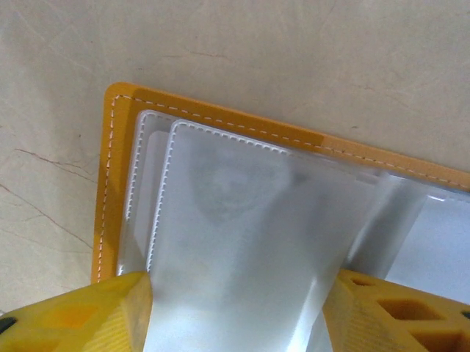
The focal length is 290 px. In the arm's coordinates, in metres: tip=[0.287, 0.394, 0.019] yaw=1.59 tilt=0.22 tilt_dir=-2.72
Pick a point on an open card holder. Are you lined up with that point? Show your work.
Open card holder: at (220, 123)
Where the gripper would land: (236, 285)
Error right in the image ~ -0.004 m
Error up in the image ~ 0.051 m
Image right, in the arm's axes = (cos(yaw), sin(yaw)) = (cos(1.59), sin(1.59)) = (-0.019, 1.000)
Image up, in the arm's axes = (-sin(yaw), cos(yaw)) = (-1.000, -0.019)
Move = error right * image right + error up * image up = -0.004 * (-0.019, 1.000) + 0.051 * (-1.000, -0.019) = (-0.051, -0.005) m
New position = tip + move = (0.287, 0.394) + (-0.051, -0.005) = (0.236, 0.389) m
Distance to move = sqrt((-0.051)**2 + (-0.005)**2) = 0.051 m
Lined up (within 0.02 m)? 0.051 >= 0.02, so no
